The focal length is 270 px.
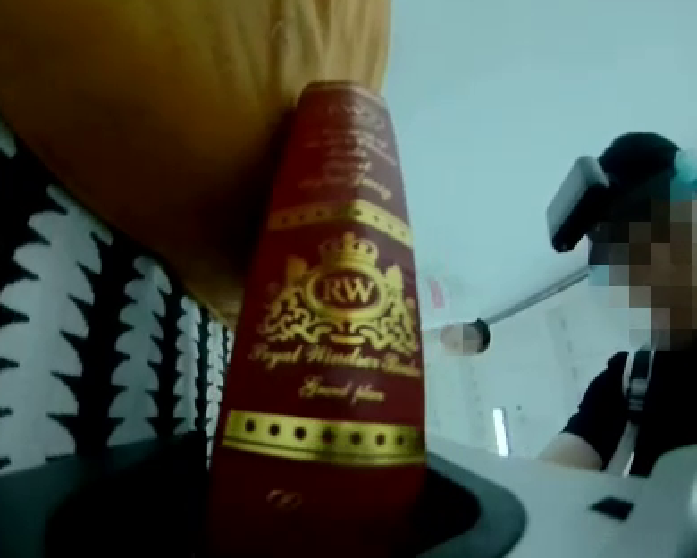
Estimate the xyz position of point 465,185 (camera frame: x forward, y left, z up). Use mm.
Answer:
(772, -348, 276)

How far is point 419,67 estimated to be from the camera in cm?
42.7

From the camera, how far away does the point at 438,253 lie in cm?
116.1

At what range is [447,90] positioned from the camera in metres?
0.482

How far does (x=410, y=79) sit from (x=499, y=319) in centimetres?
296.1

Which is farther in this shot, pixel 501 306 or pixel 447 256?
pixel 501 306

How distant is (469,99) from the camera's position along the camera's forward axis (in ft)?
1.663

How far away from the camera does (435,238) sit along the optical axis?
1.036 meters

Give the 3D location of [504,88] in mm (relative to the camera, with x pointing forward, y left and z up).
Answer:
(486, -339, 399)

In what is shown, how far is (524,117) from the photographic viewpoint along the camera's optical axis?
22.05 inches

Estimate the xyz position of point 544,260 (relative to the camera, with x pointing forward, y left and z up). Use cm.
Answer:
(150.3, -118.1, 12.7)

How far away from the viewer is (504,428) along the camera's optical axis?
8.570ft

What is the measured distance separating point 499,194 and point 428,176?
0.999ft

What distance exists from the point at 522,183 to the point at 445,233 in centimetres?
31.8

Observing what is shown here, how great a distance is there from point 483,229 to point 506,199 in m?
0.189

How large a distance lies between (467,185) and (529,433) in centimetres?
294.2

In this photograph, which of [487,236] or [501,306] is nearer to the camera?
[487,236]

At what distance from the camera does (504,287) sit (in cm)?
188.0

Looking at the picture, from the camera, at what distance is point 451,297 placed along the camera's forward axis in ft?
3.815

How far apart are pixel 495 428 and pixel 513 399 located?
377 millimetres
